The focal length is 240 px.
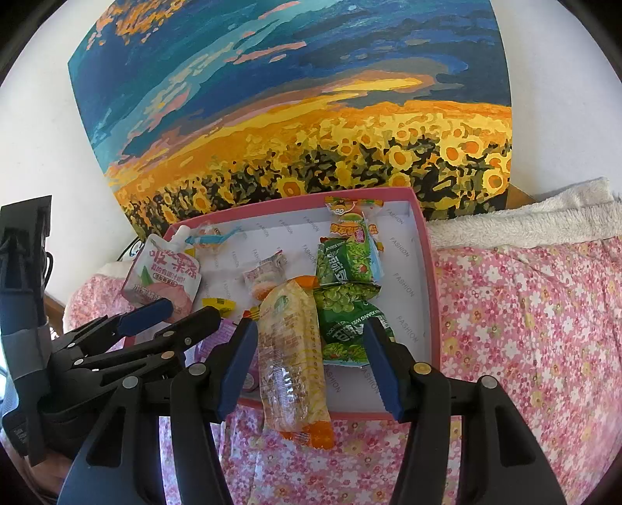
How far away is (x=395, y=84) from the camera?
139 mm

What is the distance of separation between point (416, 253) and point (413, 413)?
14.1cm

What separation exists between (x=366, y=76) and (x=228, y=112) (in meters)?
0.122

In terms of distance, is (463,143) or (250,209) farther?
(250,209)

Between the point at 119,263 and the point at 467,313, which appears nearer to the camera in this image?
the point at 467,313

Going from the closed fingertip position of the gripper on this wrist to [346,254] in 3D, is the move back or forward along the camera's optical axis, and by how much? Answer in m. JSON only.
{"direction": "forward", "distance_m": 0.024}

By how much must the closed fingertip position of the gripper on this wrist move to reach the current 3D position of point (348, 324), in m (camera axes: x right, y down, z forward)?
(0.021, 0.003, 0.013)

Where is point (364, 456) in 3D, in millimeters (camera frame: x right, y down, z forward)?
(35, 129, 115)

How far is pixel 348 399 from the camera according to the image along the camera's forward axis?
140mm

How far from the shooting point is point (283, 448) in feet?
0.425

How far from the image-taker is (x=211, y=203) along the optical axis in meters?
0.246

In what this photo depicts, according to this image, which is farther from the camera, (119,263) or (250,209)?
(119,263)

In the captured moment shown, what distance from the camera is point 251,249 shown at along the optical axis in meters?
0.237

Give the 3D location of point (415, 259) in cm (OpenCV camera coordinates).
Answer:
(8.3, -0.1, 17.7)

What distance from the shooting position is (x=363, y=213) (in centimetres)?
19.4

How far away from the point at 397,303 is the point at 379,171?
0.112 metres

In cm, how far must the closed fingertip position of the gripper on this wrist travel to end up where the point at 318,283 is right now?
4.2

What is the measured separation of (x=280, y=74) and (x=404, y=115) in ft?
0.342

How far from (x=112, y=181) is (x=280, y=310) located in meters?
0.323

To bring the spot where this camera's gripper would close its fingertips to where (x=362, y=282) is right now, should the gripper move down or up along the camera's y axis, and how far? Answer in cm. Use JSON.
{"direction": "up", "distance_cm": 2.2}

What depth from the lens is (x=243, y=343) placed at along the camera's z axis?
9.5 centimetres

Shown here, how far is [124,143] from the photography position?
7.89 inches

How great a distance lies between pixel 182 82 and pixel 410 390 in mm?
277

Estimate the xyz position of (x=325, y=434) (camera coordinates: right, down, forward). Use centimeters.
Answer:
(0.6, 8.4, 9.3)

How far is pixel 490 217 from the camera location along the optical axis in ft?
0.571

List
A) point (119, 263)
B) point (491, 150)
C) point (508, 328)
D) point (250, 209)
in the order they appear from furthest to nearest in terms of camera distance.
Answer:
point (119, 263), point (250, 209), point (491, 150), point (508, 328)

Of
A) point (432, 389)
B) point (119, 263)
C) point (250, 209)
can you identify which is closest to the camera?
point (432, 389)
